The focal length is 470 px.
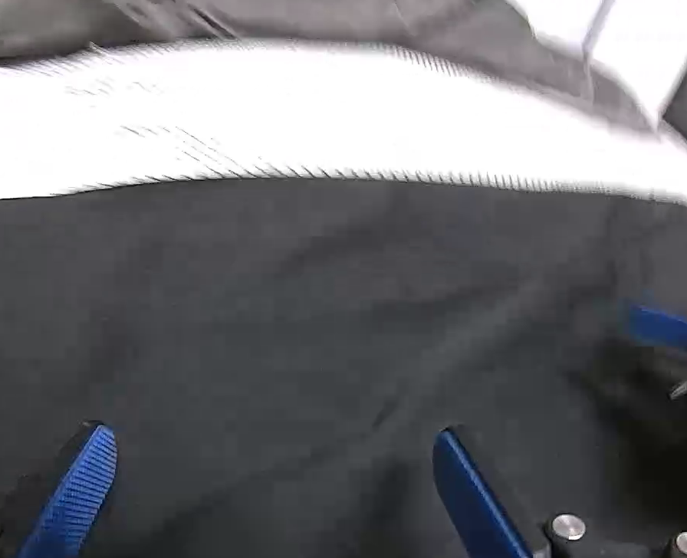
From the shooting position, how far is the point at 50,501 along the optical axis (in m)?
0.069

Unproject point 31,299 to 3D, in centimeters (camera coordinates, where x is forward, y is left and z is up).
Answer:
(14.8, 11.5, -0.6)

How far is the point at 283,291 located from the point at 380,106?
0.911 feet

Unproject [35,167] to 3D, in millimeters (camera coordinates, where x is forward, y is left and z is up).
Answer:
(230, 177, 69)

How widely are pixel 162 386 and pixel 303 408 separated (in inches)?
1.94

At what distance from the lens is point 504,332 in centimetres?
20.3

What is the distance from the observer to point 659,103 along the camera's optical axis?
5.764 feet

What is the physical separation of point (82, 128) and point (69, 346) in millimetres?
196

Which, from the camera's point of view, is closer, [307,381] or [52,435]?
[52,435]

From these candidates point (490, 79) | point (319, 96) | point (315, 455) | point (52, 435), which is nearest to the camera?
point (52, 435)

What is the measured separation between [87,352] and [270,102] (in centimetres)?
27.0

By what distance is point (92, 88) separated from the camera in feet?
1.024

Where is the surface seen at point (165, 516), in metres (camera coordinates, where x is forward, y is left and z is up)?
(0.122, 0.052, -0.071)

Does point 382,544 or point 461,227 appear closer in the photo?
point 382,544

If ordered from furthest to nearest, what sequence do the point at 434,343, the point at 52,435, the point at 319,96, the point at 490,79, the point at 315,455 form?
the point at 490,79 > the point at 319,96 > the point at 434,343 > the point at 315,455 > the point at 52,435

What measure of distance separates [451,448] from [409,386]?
67 millimetres

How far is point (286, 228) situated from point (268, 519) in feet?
0.414

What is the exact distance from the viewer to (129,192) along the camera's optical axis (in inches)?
8.00

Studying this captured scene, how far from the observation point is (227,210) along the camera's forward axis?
21.1 centimetres

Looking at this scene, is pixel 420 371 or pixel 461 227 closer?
pixel 420 371

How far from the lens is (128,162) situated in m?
0.257

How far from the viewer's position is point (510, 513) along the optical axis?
0.267 feet

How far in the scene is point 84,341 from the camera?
0.144 metres
